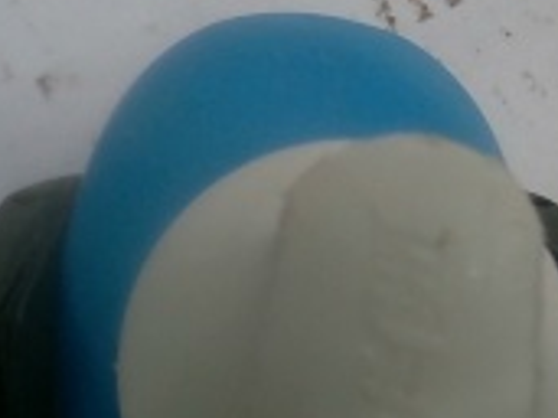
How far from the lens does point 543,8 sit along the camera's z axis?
250mm

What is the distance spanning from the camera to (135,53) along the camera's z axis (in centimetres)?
23.4

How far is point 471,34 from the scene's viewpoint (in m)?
0.248

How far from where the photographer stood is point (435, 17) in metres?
0.246

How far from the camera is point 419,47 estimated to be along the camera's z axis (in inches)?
9.49

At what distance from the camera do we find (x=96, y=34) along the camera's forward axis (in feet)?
0.763

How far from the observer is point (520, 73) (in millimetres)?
249

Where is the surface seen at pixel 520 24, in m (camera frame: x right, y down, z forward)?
(0.082, -0.063, 0.250)

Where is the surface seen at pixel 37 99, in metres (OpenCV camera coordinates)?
(-0.081, -0.037, 0.230)

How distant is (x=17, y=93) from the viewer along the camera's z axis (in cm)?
22.9
